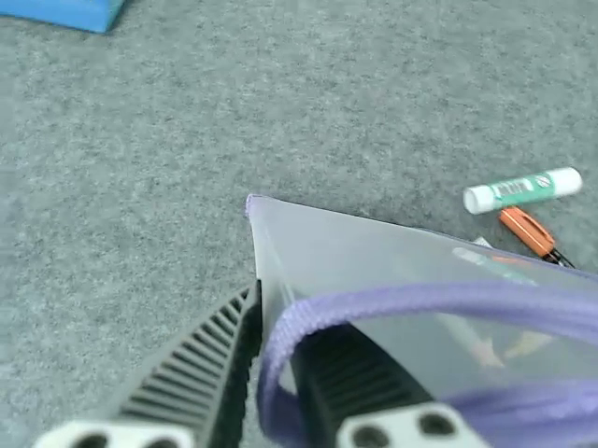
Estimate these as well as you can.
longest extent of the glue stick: 3 inches
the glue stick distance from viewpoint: 12 inches
